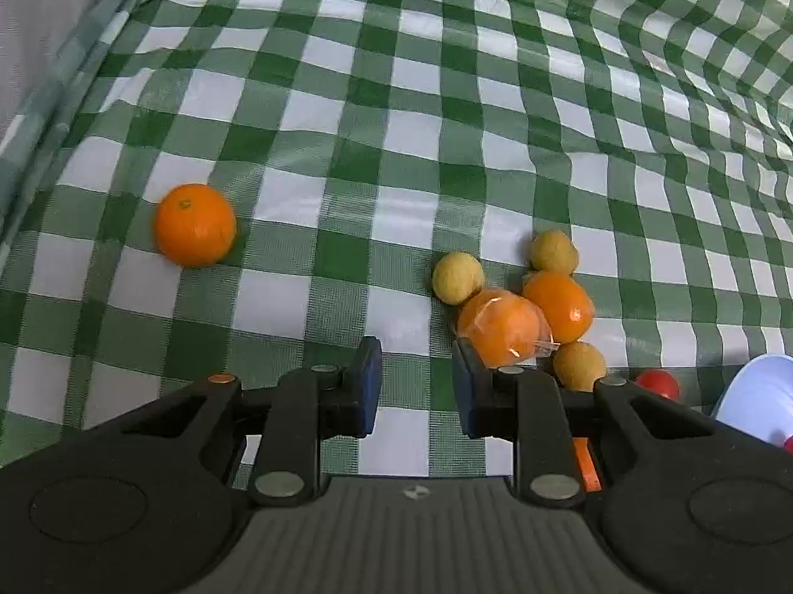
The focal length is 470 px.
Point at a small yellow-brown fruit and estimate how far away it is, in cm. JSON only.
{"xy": [458, 276], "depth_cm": 22.9}
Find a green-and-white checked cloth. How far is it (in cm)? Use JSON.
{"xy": [654, 38], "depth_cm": 42.7}
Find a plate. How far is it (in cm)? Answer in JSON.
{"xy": [773, 398], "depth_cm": 26.2}
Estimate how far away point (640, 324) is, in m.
0.27
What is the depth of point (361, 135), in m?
0.27
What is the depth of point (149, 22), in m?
0.27
